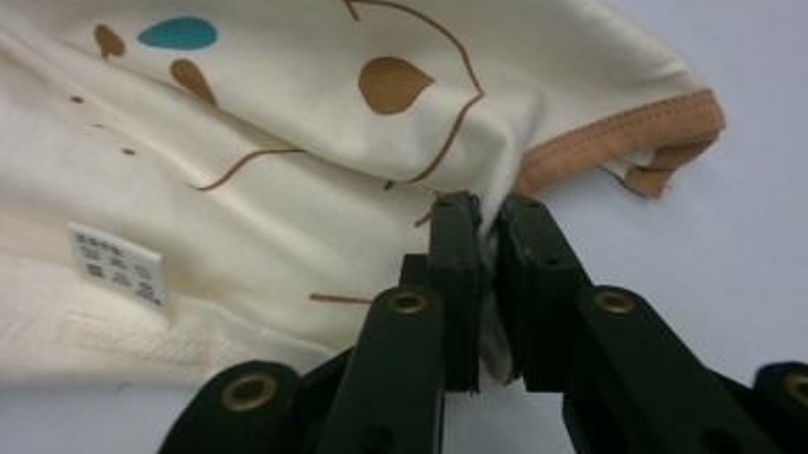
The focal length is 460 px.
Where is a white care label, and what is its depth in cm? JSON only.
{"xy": [114, 265], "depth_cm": 9.0}
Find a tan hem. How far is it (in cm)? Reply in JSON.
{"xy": [623, 136], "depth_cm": 11.9}
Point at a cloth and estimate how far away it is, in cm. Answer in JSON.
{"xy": [264, 163], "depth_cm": 11.3}
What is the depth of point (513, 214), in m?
0.094
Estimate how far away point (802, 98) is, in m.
0.183
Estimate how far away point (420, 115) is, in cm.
11.8
